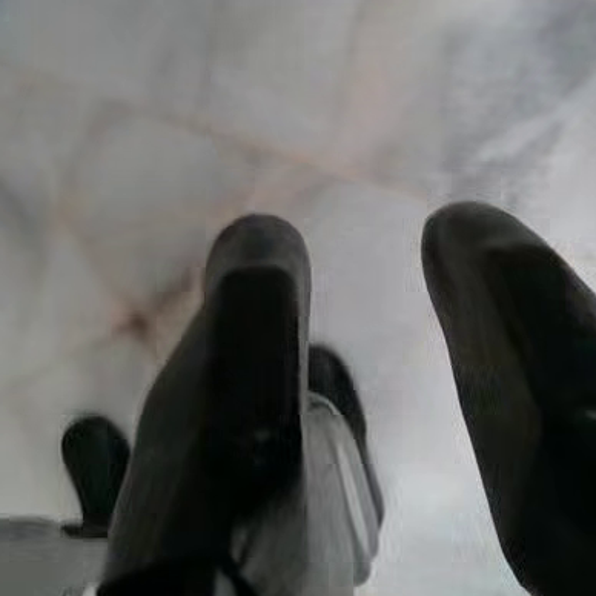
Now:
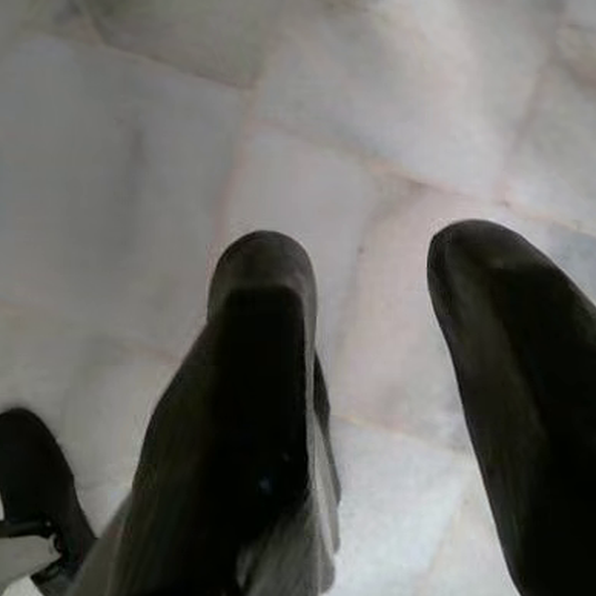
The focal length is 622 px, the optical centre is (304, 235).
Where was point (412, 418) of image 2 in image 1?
[408, 177]
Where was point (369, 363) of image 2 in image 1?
[366, 123]
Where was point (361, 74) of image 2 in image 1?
out of view
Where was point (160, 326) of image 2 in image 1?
[164, 89]
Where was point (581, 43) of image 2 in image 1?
out of view
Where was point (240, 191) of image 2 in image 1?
out of view
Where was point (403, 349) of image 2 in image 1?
[400, 110]
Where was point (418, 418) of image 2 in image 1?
[414, 177]
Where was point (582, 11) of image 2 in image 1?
out of view
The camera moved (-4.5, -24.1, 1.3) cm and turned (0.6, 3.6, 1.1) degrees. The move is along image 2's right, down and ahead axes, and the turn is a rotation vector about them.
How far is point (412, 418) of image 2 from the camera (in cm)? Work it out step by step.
In image 1: (408, 177)
Lens distortion: small
With the camera's turn undone = (408, 177) rotated by (-0.6, -3.6, -1.1) degrees = (367, 182)
Parallax in y = 182 - 418 = -236 px
Pixels from centre = 182 - 235 = -53 px
Depth = (focal length · move down - pixels from centre · move ahead) / parallax = (622 · (-24.1) - (-53) · 1.3) / (-236) = (-14990.2 - (-68.9)) / (-236) = -14921.3 / (-236) = 63.2 cm
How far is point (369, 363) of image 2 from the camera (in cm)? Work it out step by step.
In image 1: (366, 123)
Lens distortion: small
With the camera's turn undone = (366, 123) rotated by (-0.6, -3.6, -1.1) degrees = (325, 129)
Parallax in y = 129 - 363 = -234 px
Pixels from centre = 129 - 235 = -106 px
Depth = (focal length · move down - pixels from centre · move ahead) / parallax = (622 · (-24.1) - (-106) · 1.3) / (-234) = (-14990.2 - (-137.8)) / (-234) = -14852.4 / (-234) = 63.5 cm
